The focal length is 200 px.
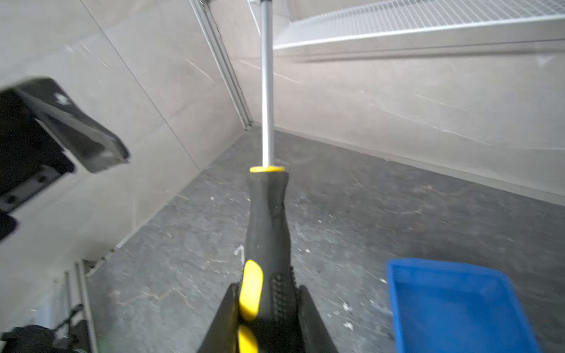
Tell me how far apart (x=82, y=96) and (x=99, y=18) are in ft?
0.614

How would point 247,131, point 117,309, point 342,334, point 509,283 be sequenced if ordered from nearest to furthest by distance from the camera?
1. point 509,283
2. point 342,334
3. point 117,309
4. point 247,131

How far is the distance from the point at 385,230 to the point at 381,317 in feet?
0.471

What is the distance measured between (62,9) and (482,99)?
88.0cm

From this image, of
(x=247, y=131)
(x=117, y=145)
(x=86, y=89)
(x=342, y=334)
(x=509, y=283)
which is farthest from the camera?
(x=247, y=131)

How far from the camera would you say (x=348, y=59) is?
0.462 metres

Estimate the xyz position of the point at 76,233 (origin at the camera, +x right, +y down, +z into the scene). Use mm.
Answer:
(-607, 158, 563)

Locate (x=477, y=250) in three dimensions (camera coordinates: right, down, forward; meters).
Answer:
(0.312, 0.111, 0.345)

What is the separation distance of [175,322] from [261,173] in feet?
1.518

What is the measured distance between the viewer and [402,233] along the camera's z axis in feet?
1.285

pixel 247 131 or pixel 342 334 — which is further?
pixel 247 131

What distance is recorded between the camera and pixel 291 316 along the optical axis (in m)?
0.068

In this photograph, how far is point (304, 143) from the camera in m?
0.650

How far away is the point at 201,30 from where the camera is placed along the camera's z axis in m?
0.661

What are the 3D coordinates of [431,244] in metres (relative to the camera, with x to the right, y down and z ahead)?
(0.257, 0.110, 0.368)

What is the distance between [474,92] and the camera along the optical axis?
1.192 feet

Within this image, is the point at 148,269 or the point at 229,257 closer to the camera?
the point at 229,257

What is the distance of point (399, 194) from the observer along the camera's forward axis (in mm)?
445

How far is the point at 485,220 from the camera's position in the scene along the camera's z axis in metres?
0.372

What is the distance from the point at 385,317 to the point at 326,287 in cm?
9.4

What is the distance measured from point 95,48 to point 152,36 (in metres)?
0.146

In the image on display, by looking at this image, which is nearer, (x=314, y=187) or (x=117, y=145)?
(x=117, y=145)

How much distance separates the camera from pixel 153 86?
607 mm
